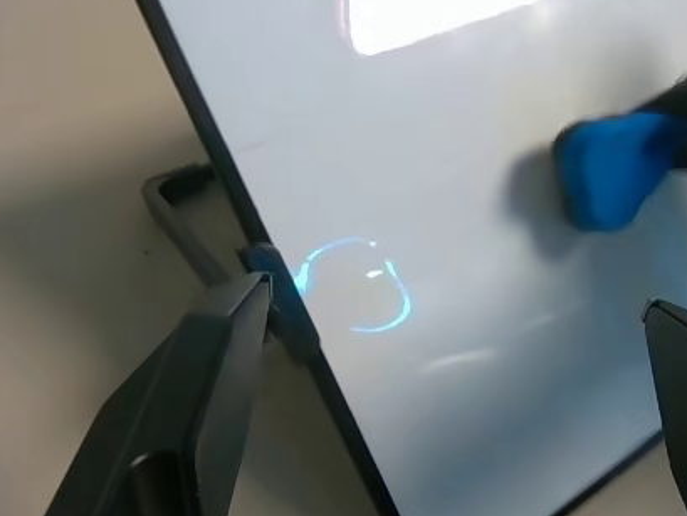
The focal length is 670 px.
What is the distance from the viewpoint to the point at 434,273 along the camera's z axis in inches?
7.54

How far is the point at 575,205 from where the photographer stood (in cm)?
21.0

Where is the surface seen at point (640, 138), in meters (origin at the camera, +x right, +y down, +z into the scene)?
(0.098, -0.039, 0.211)

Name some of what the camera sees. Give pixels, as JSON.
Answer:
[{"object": "faint bluish ring", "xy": [356, 284]}]

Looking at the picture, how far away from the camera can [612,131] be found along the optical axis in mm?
205

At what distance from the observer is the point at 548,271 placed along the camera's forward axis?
21.2 centimetres

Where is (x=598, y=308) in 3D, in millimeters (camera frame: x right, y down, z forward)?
(89, 17, 223)

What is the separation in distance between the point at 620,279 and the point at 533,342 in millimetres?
44

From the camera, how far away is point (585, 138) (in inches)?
7.97

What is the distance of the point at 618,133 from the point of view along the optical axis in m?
0.21

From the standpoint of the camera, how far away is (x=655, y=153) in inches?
8.52

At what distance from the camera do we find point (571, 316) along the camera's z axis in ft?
0.72
